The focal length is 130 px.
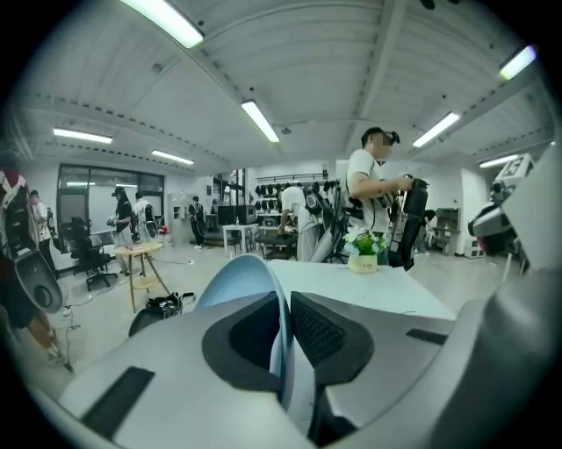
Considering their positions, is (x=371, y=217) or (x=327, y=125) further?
(x=327, y=125)

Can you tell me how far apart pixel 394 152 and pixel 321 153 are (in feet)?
7.43

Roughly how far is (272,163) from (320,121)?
7.263 ft

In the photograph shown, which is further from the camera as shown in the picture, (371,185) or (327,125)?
(327,125)

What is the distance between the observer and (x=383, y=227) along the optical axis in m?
0.78

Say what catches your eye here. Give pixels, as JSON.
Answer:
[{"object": "blue plate", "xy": [242, 275]}]

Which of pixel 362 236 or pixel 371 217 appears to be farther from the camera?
pixel 371 217

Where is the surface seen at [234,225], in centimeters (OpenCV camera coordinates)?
(-116.9, -1.5, 299.9)

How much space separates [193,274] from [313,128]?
12.599ft

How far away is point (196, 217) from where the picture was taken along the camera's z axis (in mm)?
3535

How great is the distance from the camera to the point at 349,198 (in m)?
0.83

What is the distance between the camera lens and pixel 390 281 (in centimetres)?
40.1

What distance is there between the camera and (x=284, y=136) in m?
2.87

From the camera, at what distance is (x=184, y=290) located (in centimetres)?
152.4

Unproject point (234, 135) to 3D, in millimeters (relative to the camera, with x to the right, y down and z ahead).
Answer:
(-1191, -2140, 2650)

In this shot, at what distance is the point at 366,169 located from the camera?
2.384 feet

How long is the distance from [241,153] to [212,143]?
97.8 centimetres

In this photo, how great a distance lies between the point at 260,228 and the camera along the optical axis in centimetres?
359.0
